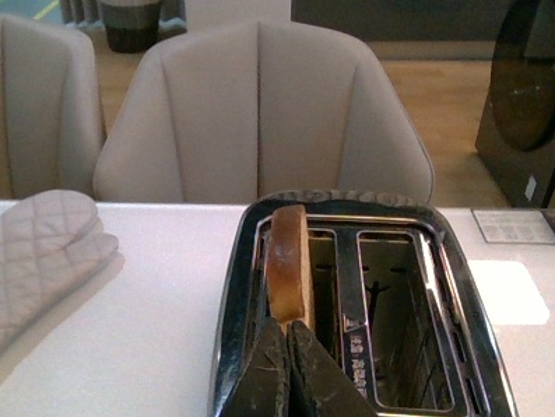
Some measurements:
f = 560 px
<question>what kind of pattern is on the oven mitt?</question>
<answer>quilted diamonds</answer>
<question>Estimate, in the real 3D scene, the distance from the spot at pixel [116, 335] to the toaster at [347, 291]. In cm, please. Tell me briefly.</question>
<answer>Estimated: 30.5 cm.</answer>
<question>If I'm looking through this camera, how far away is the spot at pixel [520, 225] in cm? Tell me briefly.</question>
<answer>72.6 cm or so.</answer>
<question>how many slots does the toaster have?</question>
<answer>two</answer>
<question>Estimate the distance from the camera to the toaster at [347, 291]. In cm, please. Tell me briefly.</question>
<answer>The depth is 33.9 cm.</answer>
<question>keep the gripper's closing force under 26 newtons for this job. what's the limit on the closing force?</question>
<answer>it has to stay under 26 newtons.</answer>
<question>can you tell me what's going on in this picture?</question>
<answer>a gripper is at a slice of bread sticking out of a shiny toaster on a white table, with an oven mitt to the left and padded chairs behind.</answer>
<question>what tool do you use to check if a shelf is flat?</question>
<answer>a spirit level</answer>
